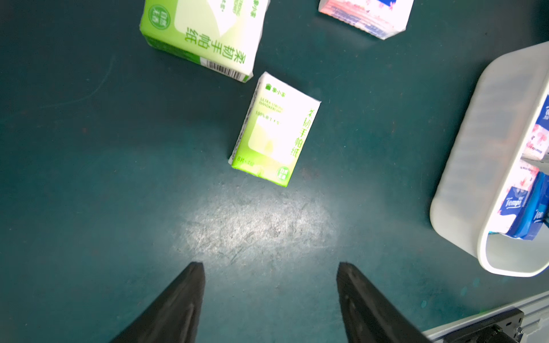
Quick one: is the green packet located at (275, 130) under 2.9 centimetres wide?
nope

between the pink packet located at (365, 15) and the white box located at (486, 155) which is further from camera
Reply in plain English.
The white box is the more distant one.

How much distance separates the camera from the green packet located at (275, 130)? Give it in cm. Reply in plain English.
15.0 centimetres, roughly.

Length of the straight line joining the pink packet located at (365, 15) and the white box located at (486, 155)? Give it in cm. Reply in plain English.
Around 18.4 centimetres.

